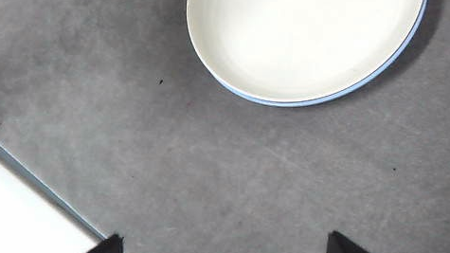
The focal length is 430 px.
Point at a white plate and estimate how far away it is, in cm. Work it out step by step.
Location: (304, 6)
Opposite edges: (187, 12), (423, 12)
Apparent span = 423 − 187 = 236 px
Physical span ≈ 19.9 cm
Distance = focal length × physical span ÷ apparent span = 430 × 19.9 ÷ 236 = 36.3 cm
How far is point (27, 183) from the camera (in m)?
0.452
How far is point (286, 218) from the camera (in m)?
0.340
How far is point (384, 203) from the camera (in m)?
0.317
